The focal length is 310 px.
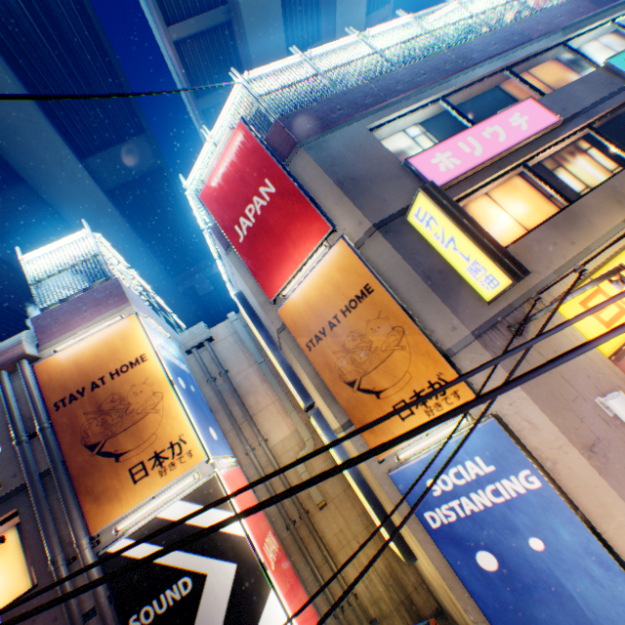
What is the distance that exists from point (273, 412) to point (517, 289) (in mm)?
8371

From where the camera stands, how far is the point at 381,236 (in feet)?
22.2

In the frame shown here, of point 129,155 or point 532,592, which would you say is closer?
point 532,592

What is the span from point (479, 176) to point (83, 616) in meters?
12.5

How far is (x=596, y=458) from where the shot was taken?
512cm

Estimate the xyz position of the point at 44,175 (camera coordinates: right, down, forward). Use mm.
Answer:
(-13926, -7128, 16234)

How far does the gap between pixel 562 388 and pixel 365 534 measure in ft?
24.8

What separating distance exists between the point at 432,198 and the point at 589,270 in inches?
150

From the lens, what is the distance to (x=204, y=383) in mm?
11477

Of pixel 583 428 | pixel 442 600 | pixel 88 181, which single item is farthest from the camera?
pixel 88 181

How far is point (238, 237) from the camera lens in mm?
8875

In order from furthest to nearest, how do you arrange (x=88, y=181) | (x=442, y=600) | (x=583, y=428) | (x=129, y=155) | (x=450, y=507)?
(x=129, y=155) → (x=88, y=181) → (x=442, y=600) → (x=450, y=507) → (x=583, y=428)

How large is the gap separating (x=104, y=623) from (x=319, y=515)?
5.88 metres

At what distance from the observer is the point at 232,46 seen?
16922mm

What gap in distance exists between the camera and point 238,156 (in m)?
8.64

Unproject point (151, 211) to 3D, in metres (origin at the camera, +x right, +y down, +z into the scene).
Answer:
(-12.08, -7.60, 23.50)

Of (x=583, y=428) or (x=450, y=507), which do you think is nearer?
(x=583, y=428)

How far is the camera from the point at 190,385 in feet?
31.7

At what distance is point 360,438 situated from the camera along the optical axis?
24.3 ft

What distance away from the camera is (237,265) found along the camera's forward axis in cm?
928

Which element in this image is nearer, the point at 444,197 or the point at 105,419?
the point at 444,197

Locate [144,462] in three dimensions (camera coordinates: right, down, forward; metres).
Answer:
(-3.80, 3.38, 7.05)

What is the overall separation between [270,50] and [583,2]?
13.4 meters
